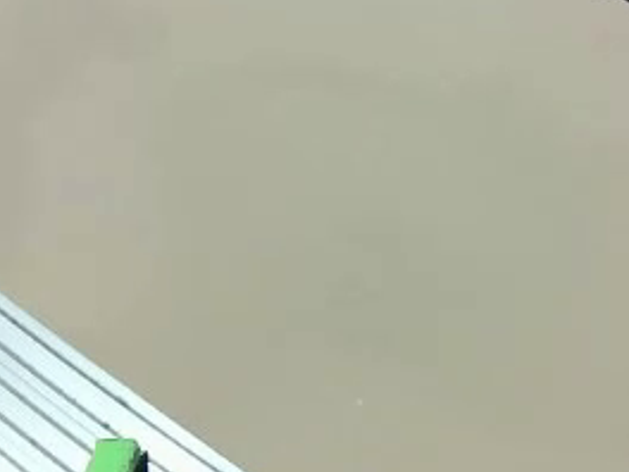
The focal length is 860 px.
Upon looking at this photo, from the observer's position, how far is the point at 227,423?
0.722 meters

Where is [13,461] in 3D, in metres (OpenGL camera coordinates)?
(-0.318, -0.235, -0.851)

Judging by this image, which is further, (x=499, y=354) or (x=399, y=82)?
(x=399, y=82)

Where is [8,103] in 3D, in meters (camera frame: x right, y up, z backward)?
(-0.306, 0.131, -0.819)

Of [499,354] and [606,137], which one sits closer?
[499,354]

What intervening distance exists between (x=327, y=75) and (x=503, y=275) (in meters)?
0.253

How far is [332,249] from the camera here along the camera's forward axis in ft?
2.512

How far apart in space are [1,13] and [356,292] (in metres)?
0.475

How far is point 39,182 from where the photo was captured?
79.2 cm

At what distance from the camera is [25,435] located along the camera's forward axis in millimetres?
859

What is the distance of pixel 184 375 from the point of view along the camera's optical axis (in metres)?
0.735

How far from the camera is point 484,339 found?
737 millimetres

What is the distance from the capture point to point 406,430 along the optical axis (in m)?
0.715

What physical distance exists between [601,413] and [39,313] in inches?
19.98

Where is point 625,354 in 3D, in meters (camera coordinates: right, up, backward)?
(0.276, -0.106, -0.730)

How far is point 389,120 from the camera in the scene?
2.635 ft

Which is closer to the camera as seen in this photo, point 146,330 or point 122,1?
point 146,330

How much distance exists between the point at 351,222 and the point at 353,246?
0.023 metres

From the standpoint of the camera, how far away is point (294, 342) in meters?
0.742

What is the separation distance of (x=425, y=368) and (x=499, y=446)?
0.093m

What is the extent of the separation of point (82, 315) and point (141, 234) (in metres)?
0.091
